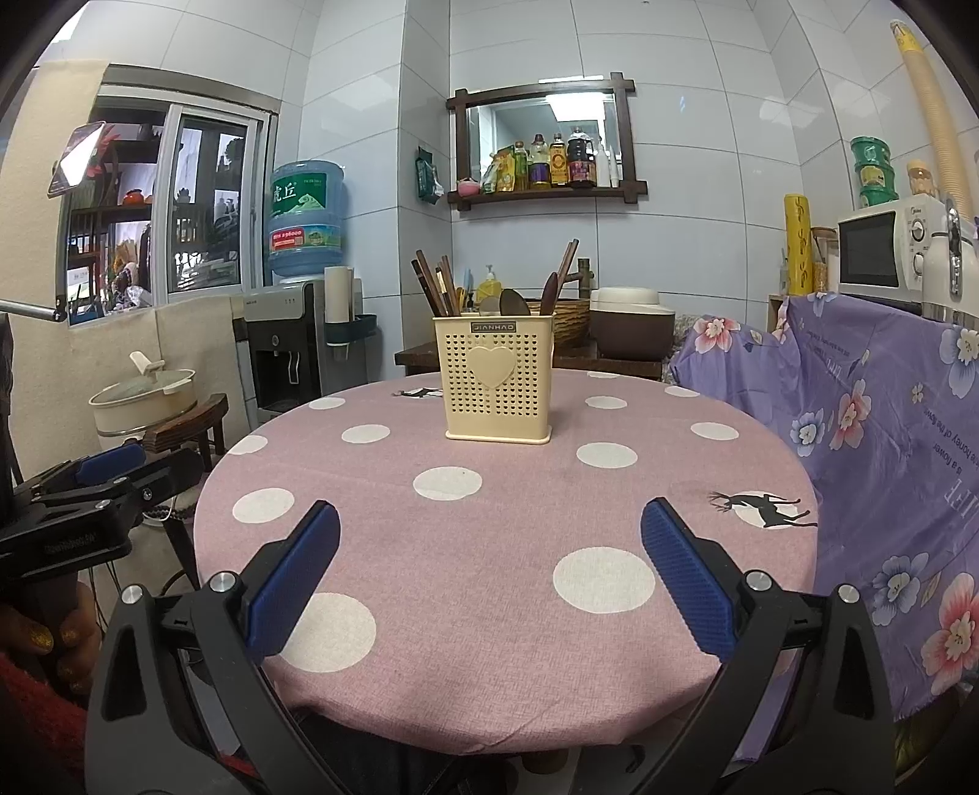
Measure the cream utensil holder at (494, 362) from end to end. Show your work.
Real size ≈ 15.2 cm
Edges: (492, 440), (493, 316)
Apparent size = sqrt((493 - 492)^2 + (440 - 316)^2) = 124 px
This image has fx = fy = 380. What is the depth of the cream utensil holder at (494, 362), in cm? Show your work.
Distance from the camera = focal length * real size / apparent size = 380 * 15.2 / 124 = 46.6 cm
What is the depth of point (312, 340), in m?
1.012
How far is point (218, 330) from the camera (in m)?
0.984
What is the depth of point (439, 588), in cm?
22.7
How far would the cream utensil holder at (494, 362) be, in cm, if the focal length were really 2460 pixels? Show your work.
Distance from the camera = focal length * real size / apparent size = 2460 * 15.2 / 124 = 301.5 cm
